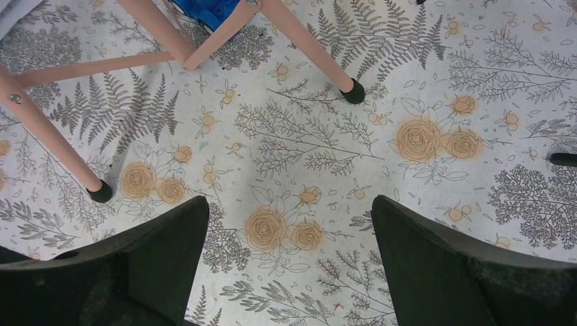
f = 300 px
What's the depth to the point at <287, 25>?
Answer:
19.0 cm
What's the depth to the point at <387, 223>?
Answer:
12.6 cm
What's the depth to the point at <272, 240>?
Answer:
28.7 cm
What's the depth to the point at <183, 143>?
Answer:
31.0 cm
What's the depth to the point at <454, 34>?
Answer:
29.3 cm
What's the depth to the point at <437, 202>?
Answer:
27.4 cm
